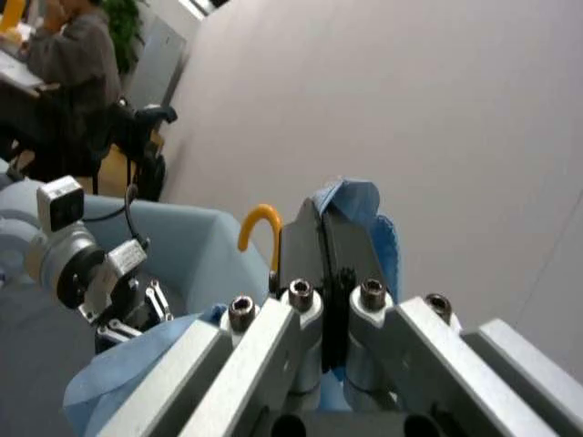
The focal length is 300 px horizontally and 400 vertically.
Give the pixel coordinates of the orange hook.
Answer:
[264,211]

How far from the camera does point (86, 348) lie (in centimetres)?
79.6
